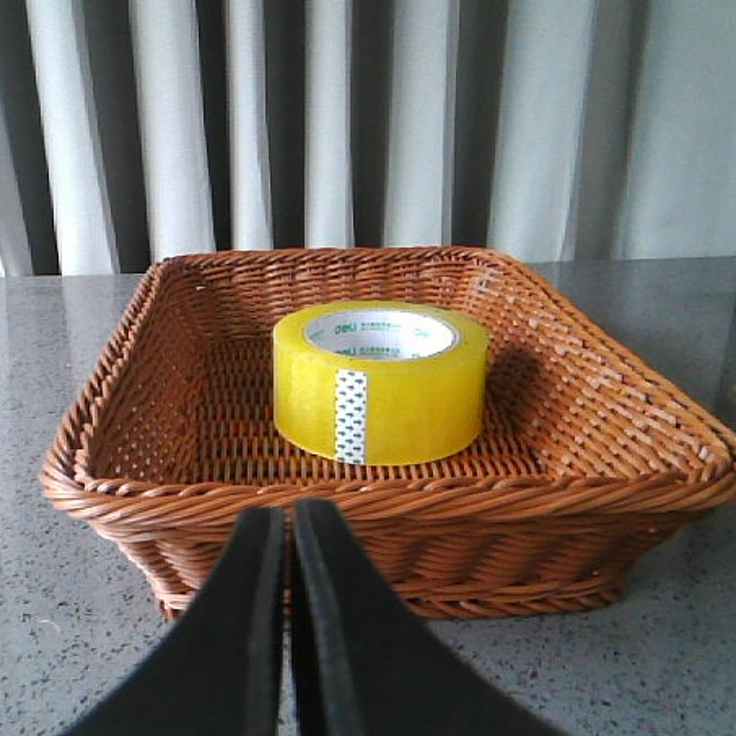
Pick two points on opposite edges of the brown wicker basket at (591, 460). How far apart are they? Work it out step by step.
Real span ~ 23.9 cm
Edge pixels: (59, 432), (730, 432)
Span in pixels = 730 - 59 = 671 px
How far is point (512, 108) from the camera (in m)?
0.75
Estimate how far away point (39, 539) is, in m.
0.35
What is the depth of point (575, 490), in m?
0.25
